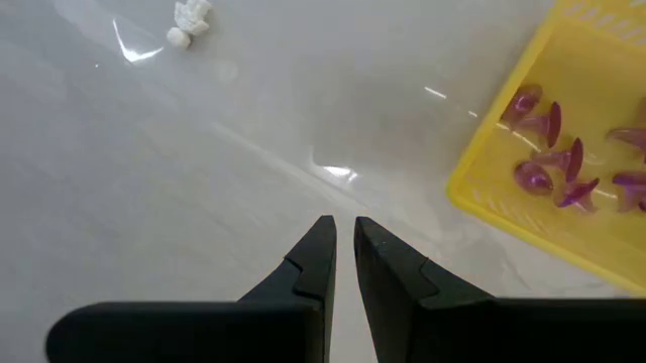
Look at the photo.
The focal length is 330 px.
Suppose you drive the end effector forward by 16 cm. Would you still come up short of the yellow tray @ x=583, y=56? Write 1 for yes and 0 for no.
0
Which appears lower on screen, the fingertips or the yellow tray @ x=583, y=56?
The fingertips
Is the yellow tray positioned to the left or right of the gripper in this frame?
Right
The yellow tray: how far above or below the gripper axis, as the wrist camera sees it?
6 cm up
